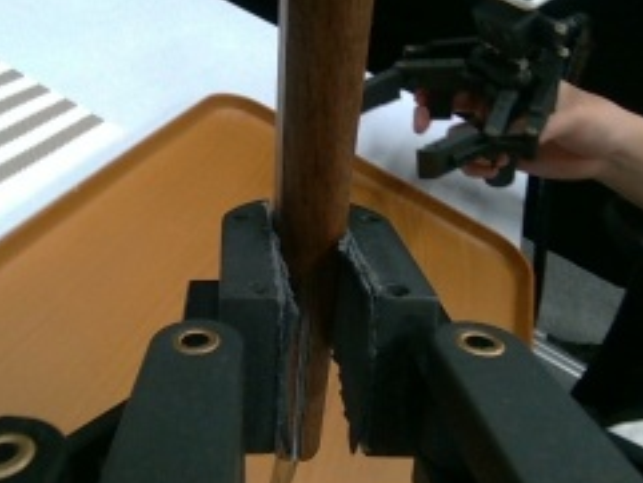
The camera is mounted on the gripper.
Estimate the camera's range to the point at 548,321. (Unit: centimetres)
About 160.8 cm from the camera.

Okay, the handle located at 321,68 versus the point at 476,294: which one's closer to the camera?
The handle located at 321,68 is nearer.

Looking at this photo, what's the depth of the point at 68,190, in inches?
About 11.5 in from the camera.

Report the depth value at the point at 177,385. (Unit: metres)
That's 0.061 m.

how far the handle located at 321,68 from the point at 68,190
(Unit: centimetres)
Around 25.1 cm, point to point.

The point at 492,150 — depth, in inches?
Its depth is about 14.5 in.

